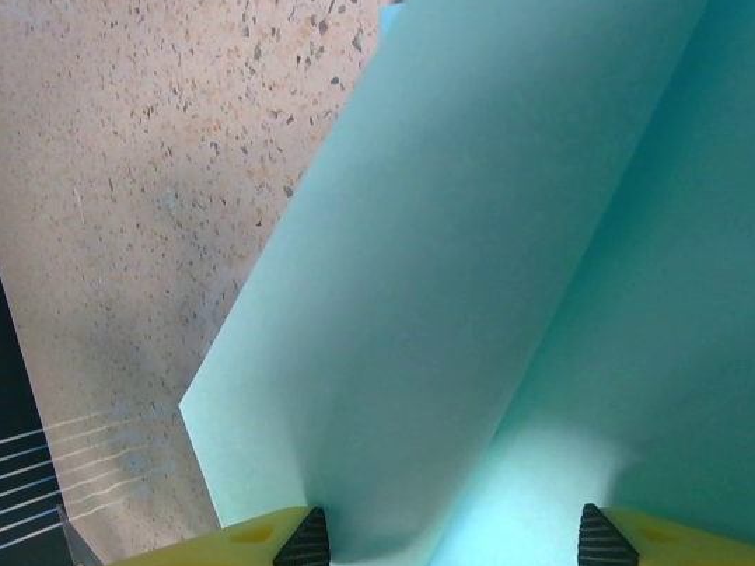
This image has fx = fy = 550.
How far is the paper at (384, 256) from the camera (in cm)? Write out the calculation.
True span ≈ 4.8 cm
Opposite edges: (291, 208), (540, 337)
Span in pixels = √((540 - 291)² + (337 - 208)²) = 280 px
Distance from the camera = focal length × true span / span in pixels = 550 × 4.8 / 280 = 9.4 cm
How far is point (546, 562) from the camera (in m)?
0.11
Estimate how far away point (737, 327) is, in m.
0.07
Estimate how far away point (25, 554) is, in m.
0.57
